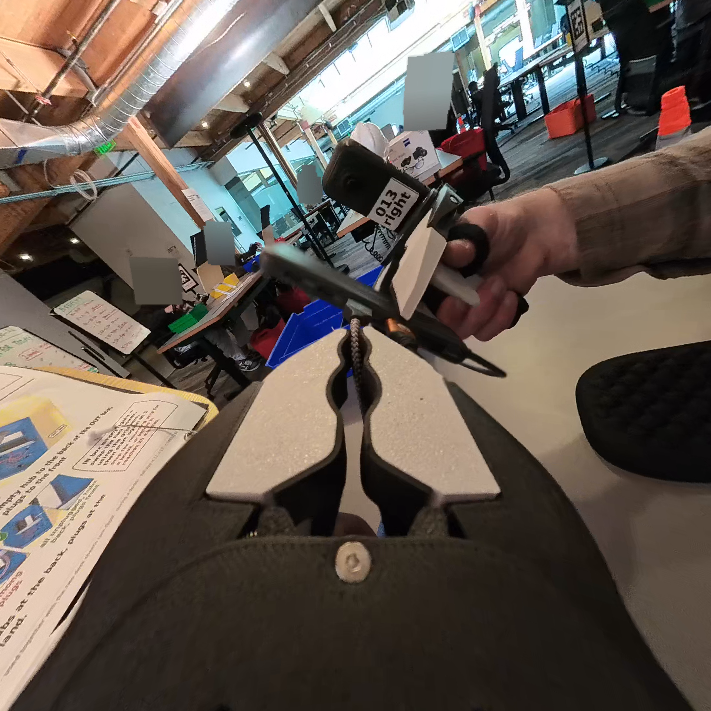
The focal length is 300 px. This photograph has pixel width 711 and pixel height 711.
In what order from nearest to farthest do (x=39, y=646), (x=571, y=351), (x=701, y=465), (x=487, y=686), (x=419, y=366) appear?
(x=487, y=686), (x=419, y=366), (x=39, y=646), (x=701, y=465), (x=571, y=351)

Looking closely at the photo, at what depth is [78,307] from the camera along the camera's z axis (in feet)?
4.395

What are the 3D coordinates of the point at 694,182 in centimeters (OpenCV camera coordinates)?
(24.4, -12.4, 21.5)

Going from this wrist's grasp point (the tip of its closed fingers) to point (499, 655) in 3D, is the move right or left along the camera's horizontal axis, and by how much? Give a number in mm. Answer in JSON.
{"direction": "right", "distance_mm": 19}

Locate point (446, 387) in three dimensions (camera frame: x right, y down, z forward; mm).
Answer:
(28, 10, 91)

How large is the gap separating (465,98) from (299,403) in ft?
12.376

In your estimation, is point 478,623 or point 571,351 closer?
point 478,623

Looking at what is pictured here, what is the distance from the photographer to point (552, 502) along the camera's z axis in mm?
62

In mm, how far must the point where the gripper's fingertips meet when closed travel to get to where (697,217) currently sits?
279

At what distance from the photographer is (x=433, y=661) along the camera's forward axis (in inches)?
1.55

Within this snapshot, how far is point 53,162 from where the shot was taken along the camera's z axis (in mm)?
3864

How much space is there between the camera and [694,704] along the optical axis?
155 mm

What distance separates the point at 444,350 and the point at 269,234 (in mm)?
3916

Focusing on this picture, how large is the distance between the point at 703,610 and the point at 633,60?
3019 millimetres

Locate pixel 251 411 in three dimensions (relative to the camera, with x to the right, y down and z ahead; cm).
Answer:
(-2.9, 1.6, 8.3)

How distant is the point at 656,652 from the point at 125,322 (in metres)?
1.891

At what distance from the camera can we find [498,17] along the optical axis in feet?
16.336

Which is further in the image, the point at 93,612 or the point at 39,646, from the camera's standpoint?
the point at 39,646

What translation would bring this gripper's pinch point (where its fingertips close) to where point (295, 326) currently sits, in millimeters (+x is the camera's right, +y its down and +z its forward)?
(-141, -57, 556)

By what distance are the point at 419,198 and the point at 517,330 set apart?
0.865ft

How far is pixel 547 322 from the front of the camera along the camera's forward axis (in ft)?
1.337

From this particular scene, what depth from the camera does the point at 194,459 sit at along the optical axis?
0.070m

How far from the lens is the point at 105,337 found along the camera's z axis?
53.48 inches

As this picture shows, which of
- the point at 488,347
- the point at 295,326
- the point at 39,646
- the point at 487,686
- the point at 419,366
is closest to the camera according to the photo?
the point at 487,686

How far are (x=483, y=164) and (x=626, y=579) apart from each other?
2625 mm

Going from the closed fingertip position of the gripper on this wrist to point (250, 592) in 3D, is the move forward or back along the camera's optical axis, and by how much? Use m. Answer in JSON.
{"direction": "back", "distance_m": 0.097}

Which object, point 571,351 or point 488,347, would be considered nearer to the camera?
point 571,351
